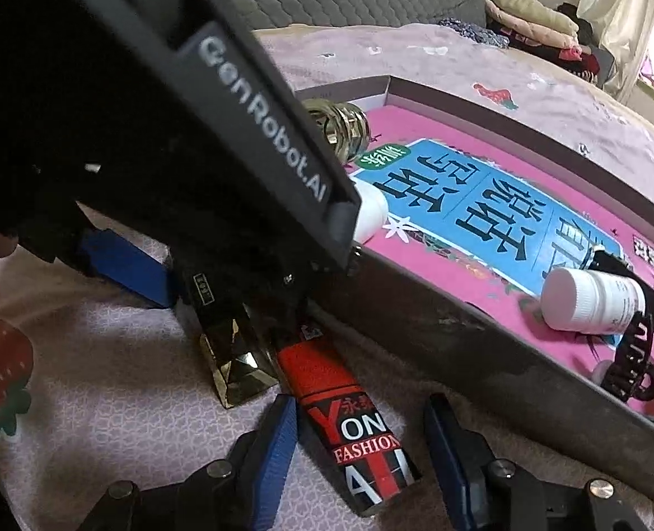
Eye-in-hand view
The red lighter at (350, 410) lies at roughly 9.8 cm from the camera.
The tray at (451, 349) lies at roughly 9.6 cm from the camera.
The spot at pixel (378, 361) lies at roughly 11.7 cm from the camera.
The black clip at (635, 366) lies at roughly 8.1 cm from the camera.
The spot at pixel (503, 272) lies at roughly 14.0 cm from the camera.
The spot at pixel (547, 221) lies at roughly 17.7 cm from the camera.
